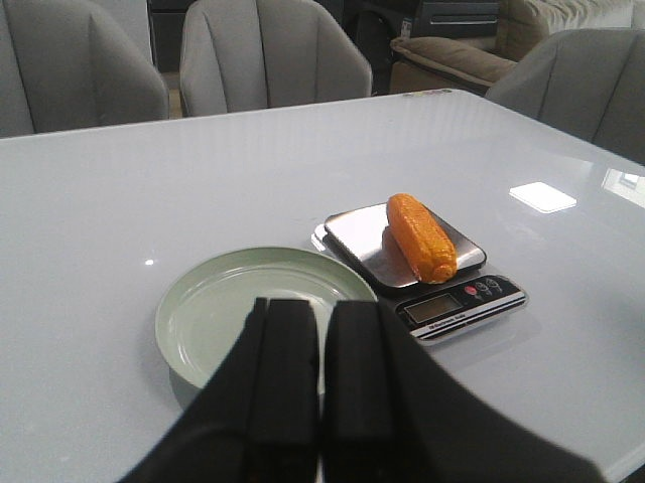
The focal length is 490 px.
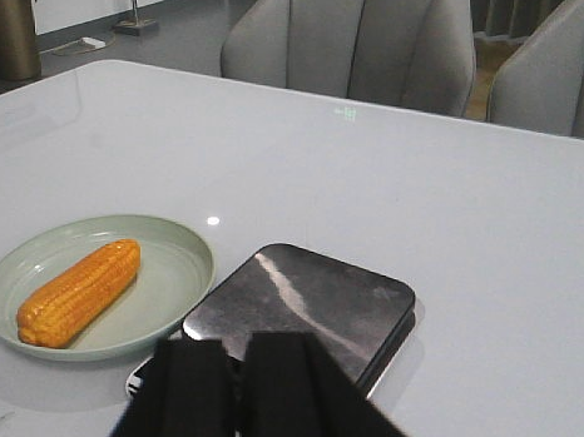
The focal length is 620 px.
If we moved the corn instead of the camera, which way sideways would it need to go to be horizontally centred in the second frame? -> right
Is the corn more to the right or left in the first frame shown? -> right
